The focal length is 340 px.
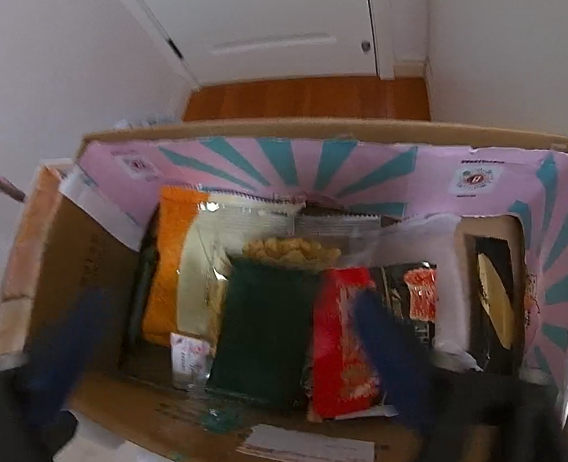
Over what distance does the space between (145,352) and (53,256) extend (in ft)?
0.337

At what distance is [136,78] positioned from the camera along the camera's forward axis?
1038mm

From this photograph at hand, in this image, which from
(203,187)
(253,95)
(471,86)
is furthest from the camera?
(253,95)

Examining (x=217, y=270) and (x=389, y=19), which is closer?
(x=217, y=270)

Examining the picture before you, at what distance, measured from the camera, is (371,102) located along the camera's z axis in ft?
3.780

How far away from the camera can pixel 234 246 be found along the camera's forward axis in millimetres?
200

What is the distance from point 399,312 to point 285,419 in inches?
3.54

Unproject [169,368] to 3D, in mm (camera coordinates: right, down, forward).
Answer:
(-81, 104, 227)

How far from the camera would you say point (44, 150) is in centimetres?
73.3

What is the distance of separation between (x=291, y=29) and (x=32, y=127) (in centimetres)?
88.4

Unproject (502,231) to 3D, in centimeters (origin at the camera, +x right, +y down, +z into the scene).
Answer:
(15.8, 0.4, 20.7)

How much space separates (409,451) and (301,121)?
17.9 cm

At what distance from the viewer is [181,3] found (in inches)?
36.05

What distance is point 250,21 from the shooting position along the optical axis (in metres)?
0.991

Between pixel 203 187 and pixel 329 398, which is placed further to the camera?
pixel 203 187

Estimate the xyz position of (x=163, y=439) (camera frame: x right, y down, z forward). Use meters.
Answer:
(-0.053, 0.103, 0.135)

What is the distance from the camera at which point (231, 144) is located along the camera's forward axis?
183mm

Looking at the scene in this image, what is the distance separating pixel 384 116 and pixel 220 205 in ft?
3.479

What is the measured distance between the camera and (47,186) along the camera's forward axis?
1.034 feet

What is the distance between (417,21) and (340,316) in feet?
3.631

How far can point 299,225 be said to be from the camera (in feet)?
0.704

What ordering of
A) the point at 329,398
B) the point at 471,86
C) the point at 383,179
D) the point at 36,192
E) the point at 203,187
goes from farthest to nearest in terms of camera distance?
the point at 471,86
the point at 36,192
the point at 203,187
the point at 383,179
the point at 329,398

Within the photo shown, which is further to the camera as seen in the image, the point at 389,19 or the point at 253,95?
the point at 253,95
